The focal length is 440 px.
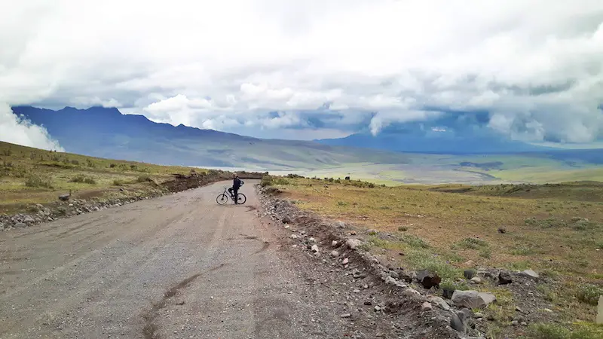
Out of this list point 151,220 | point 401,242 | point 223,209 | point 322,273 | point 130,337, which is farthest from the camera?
point 223,209

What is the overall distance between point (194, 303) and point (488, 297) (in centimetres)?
667

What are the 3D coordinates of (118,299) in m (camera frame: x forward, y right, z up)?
(9.98, -4.17, -2.97)

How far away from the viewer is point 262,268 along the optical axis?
13234mm

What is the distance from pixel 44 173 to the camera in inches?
1833

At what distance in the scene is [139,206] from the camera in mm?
32219

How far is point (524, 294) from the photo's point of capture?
10922mm

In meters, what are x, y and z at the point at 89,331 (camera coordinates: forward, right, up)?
(8.15, -3.95, -3.01)

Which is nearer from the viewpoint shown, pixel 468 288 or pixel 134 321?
pixel 134 321

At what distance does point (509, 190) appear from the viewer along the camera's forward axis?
7688cm

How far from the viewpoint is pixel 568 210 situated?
39.5 m

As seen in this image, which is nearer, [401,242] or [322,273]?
[322,273]

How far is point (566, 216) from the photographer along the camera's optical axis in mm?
33969

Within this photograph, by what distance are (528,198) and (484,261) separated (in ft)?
199

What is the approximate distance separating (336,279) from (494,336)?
17.0 ft

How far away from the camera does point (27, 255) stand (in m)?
14.8

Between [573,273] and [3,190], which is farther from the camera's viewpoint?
[3,190]

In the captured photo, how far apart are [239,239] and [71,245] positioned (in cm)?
634

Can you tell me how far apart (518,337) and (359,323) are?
2.96m

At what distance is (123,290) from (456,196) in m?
53.5

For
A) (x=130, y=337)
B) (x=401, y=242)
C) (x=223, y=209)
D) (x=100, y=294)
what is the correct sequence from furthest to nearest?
(x=223, y=209), (x=401, y=242), (x=100, y=294), (x=130, y=337)

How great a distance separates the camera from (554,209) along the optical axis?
39.7 meters

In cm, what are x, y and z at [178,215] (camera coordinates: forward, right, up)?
(2661, -750, -277)
